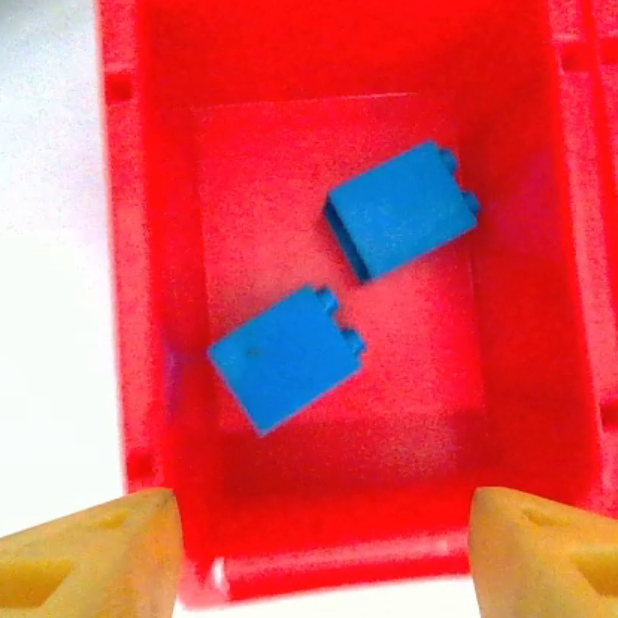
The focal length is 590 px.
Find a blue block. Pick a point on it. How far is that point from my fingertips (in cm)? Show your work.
Where the fingertips would meet: pixel (324, 519), depth: about 9.4 cm
Blue block: pixel (405, 208), depth: about 18.4 cm
Forward = object depth - fingertip depth = 18.4 - 9.4 = 9.0 cm
Right of the fingertips: about 2.7 cm
Down from the fingertips: about -6.4 cm
Straight-line distance = sqrt(forward^2 + right^2 + down^2) = sqrt(9.0^2 + 2.7^2 + (-6.4)^2) = 11.4 cm
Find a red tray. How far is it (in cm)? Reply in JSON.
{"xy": [584, 354], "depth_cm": 14.1}
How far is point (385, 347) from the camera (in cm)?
21.2
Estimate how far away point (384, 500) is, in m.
0.194
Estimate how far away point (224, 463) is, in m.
0.209
